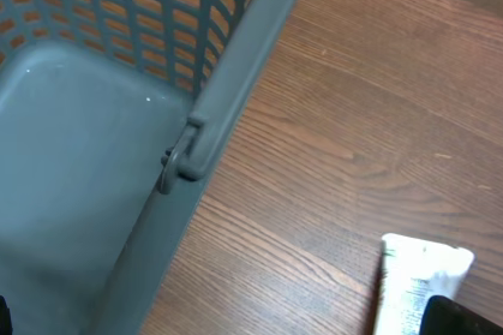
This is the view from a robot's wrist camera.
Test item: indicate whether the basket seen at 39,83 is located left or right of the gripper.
left
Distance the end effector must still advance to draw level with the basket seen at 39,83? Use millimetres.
~351 mm
